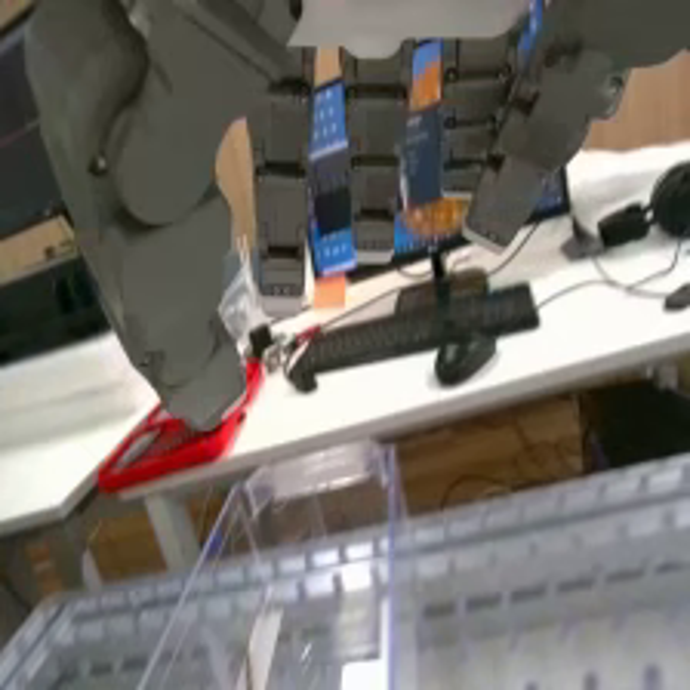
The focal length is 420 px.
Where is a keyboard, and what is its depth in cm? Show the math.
Pixel: (509, 309)
Edge pixels: (294, 367), (531, 301)
Size in pixels = √((531 - 294)² + (367 - 301)²) = 246 px
True size ≈ 42.2 cm
Distance from the camera = focal length × true size / size in pixels = 420 × 42.2 / 246 = 72.0 cm
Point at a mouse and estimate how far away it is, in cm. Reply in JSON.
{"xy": [457, 361], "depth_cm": 58.1}
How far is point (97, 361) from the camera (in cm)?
87.6
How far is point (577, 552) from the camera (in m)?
0.238
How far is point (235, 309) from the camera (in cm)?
99.6
